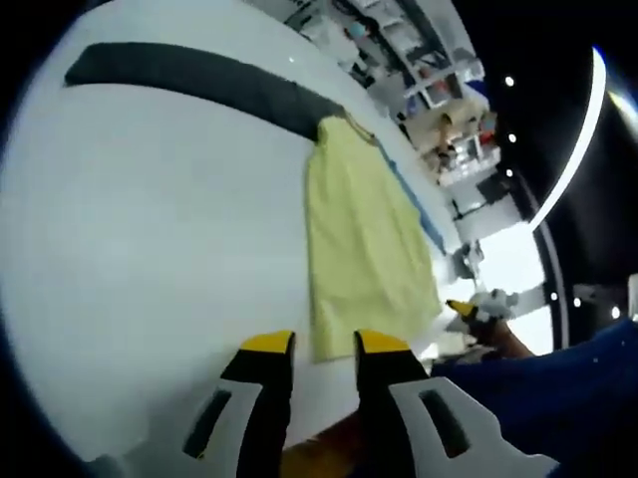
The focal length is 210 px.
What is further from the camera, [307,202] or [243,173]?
[307,202]

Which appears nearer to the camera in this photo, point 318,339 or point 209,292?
point 209,292

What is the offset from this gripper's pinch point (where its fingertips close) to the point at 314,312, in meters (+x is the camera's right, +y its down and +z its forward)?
(-0.005, 0.004, 0.027)

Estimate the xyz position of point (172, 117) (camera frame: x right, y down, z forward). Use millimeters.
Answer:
(-117, -95, 112)

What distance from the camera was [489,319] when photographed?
335 mm

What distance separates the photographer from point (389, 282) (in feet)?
0.81

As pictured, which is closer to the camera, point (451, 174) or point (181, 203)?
point (181, 203)

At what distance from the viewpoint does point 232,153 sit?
0.15 m

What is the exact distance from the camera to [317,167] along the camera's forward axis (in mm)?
219

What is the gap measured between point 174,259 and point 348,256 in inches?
5.92

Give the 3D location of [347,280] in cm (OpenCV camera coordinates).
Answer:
(2.1, 3.7, 18.9)

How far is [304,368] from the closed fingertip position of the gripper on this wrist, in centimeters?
3.9

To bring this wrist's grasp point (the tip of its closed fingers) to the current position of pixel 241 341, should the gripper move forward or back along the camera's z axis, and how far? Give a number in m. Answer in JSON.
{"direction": "back", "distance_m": 0.020}

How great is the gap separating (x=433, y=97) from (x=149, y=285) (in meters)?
3.35

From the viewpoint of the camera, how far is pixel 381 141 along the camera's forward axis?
22.75 inches

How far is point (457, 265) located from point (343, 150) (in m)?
0.77

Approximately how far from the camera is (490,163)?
371.1 cm

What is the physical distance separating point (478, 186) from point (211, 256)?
266.7 centimetres

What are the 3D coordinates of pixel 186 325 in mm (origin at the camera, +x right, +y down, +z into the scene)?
(-70, 43, 85)

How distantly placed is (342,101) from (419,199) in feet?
1.30

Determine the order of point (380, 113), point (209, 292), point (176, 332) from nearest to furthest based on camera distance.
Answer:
point (176, 332) → point (209, 292) → point (380, 113)

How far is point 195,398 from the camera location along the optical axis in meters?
0.07

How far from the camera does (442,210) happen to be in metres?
1.16

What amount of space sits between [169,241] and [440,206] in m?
1.33

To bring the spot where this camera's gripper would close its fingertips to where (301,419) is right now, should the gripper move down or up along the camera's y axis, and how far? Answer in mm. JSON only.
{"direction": "down", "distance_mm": 70}

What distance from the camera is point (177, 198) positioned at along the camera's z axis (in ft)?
0.34

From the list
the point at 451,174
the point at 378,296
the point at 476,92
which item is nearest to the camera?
the point at 378,296
